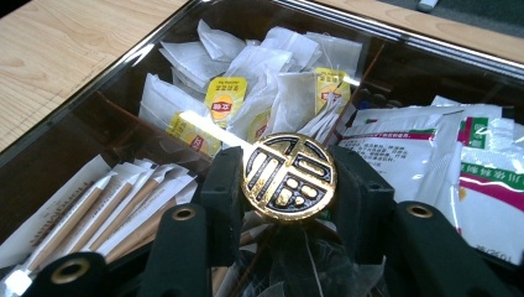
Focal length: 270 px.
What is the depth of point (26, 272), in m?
0.12
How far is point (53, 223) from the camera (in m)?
0.13
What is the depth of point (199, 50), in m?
0.18
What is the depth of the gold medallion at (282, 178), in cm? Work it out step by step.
Actual size ≈ 2.9 cm
Edges: (244, 178), (335, 178)
Size in pixels = 335 - 244 = 91 px
Depth = focal length * actual size / size in pixels = 270 * 2.9 / 91 = 8.6 cm
